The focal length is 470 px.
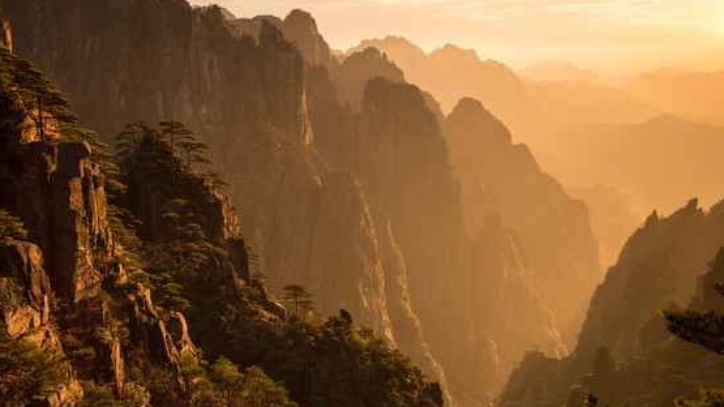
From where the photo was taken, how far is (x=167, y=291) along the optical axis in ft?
118

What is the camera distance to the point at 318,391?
40955 mm

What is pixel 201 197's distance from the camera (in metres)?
45.4

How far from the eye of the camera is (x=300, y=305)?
52986mm

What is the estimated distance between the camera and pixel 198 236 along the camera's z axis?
43.0m

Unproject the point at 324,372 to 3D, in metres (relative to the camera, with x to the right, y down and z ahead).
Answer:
(-3.41, 15.12, 42.48)

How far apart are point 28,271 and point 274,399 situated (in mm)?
17911

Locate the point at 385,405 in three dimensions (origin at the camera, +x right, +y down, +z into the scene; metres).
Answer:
(2.15, 18.64, 43.96)

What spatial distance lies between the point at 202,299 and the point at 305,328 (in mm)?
9992

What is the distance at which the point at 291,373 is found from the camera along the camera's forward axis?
39923mm

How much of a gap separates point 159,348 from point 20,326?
31.3ft

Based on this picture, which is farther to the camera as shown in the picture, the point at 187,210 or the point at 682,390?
the point at 682,390

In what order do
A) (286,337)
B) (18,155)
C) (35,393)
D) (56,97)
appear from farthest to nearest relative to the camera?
(286,337) > (56,97) > (18,155) > (35,393)

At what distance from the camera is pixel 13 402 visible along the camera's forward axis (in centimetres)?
1909

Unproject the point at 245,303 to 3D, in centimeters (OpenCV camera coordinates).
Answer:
(-1071, 918, 4356)

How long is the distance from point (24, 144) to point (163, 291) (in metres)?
14.2

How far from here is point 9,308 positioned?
2138 centimetres

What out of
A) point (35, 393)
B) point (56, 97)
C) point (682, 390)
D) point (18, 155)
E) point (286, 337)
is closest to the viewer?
point (35, 393)

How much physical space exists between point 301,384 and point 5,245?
25.7 meters

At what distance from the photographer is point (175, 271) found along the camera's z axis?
39.8 m

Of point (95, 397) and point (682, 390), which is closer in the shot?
point (95, 397)

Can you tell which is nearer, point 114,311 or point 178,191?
point 114,311

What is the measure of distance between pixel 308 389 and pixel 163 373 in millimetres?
14826
